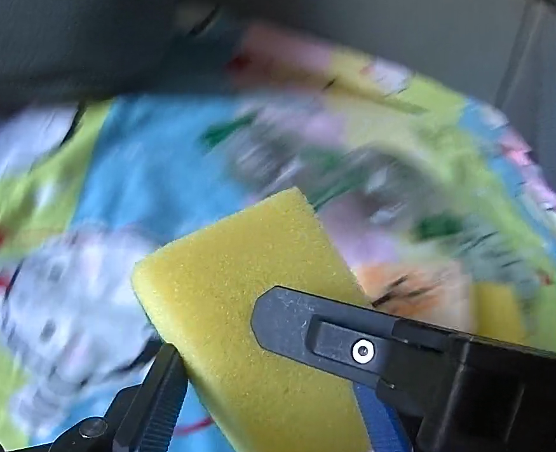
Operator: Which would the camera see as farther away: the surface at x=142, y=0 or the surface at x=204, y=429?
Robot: the surface at x=142, y=0
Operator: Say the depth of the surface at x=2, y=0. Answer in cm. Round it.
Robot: 20 cm
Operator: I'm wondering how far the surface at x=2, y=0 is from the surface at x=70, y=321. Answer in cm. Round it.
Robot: 24 cm
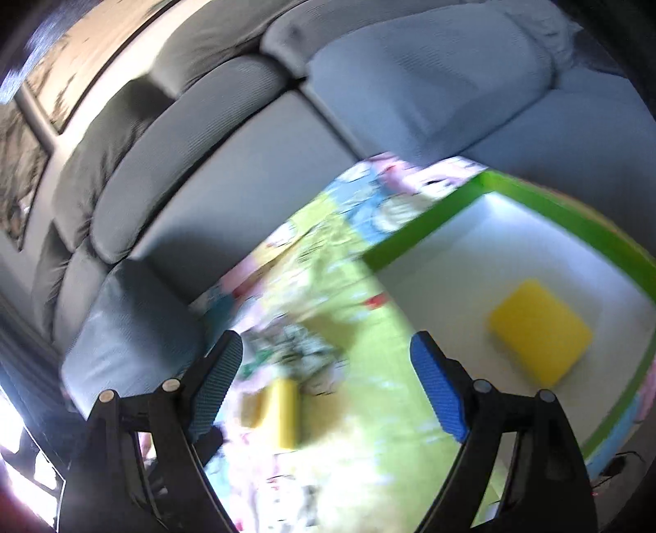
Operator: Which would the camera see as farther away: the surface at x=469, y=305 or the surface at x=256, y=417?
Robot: the surface at x=256, y=417
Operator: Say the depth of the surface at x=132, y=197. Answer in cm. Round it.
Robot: 48 cm
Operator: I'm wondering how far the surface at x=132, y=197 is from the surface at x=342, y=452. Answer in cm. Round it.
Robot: 68 cm
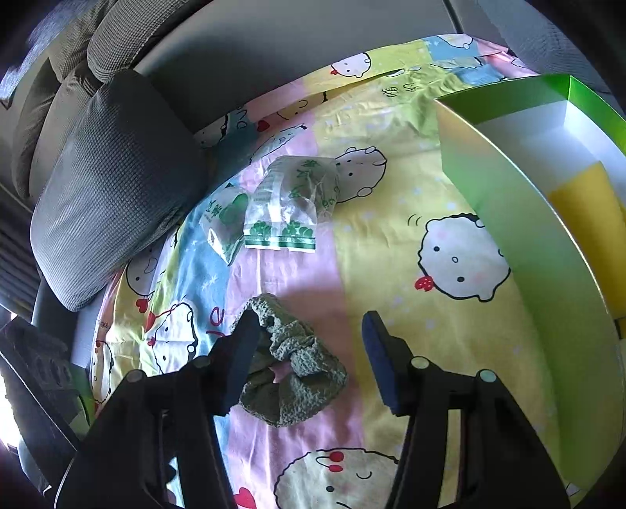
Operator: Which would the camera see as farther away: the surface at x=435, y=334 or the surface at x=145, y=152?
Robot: the surface at x=145, y=152
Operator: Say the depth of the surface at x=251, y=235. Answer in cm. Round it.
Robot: 19 cm
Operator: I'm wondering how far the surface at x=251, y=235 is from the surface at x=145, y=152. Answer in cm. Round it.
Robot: 26 cm
